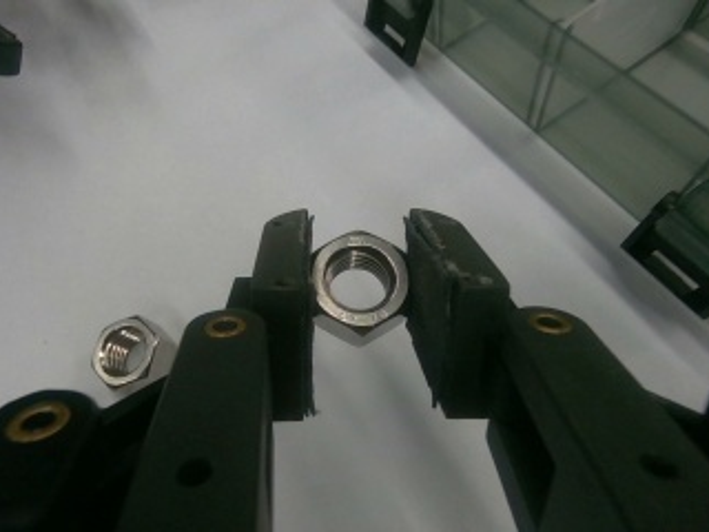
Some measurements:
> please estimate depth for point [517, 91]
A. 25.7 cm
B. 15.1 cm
B
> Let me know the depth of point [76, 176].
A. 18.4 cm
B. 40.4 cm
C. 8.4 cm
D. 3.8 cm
A
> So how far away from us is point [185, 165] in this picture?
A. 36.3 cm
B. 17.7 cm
B
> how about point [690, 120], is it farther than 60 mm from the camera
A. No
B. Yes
B
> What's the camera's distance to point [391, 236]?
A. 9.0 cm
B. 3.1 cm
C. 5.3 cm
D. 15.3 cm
D
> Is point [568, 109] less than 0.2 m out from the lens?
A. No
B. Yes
B
